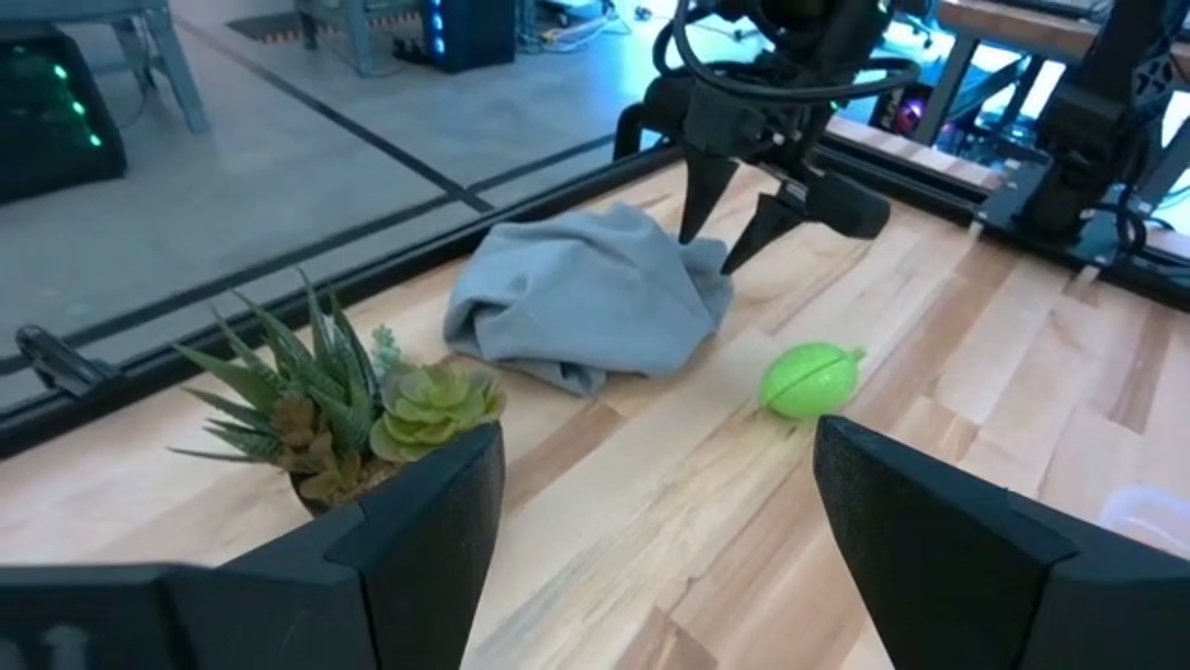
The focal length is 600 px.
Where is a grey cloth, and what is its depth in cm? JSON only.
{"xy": [588, 300], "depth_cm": 41.4}
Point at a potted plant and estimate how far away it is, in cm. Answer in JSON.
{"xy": [344, 412], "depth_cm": 26.8}
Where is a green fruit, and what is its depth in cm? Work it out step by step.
Position in the image: (811, 378)
Edges: (763, 380), (858, 380)
Size in the image = 858 − 763 = 95 px
Physical size ≈ 6.0 cm
Depth = focal length × physical size ÷ size in the image = 600 × 6.0 ÷ 95 = 37.9 cm
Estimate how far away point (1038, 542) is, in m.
0.061
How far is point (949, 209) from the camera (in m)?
0.657
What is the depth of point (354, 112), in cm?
289.6
